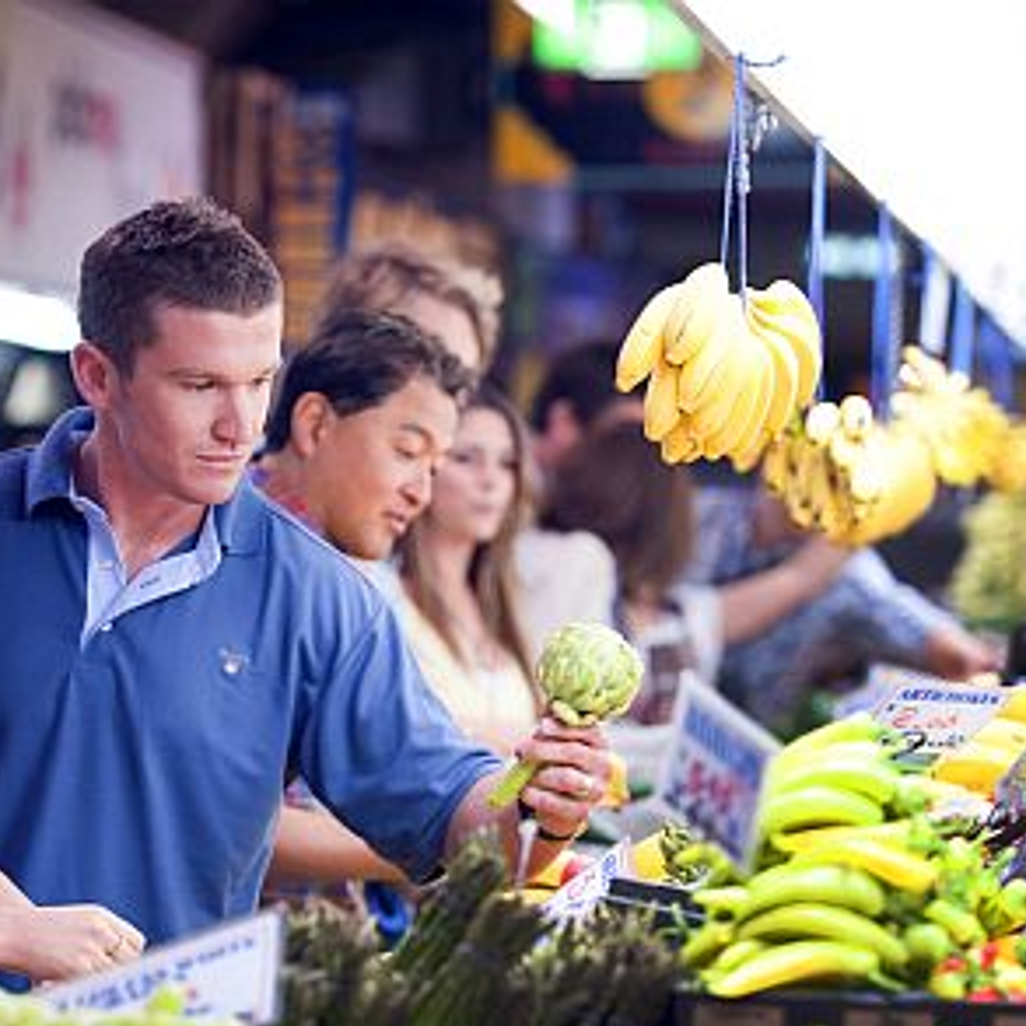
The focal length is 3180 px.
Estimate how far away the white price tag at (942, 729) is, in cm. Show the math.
Edges: (896, 756), (1006, 693)
Actual span ≈ 17.6 cm
Span in the image = √((1006 - 896)² + (756 - 693)²) = 127 px
Depth = focal length × actual span / span in the image = 3180 × 17.6 / 127 = 440.7 cm
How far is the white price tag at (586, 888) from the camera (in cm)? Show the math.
Edges: (628, 843), (553, 923)
Actual span ≈ 12.7 cm
Span in the image = √((628 - 553)² + (923 - 843)²) = 110 px
Depth = focal length × actual span / span in the image = 3180 × 12.7 / 110 = 367.1 cm
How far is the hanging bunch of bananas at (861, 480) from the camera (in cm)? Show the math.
Edges: (800, 413), (902, 531)
Actual span ≈ 28.9 cm
Span in the image = √((902 - 800)² + (531 - 413)²) = 156 px
Depth = focal length × actual span / span in the image = 3180 × 28.9 / 156 = 589.1 cm
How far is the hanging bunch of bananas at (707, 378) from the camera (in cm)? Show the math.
Edges: (615, 364), (823, 362)
Actual span ≈ 27.5 cm
Span in the image = √((823 - 615)² + (364 - 362)²) = 208 px
Depth = focal length × actual span / span in the image = 3180 × 27.5 / 208 = 420.4 cm
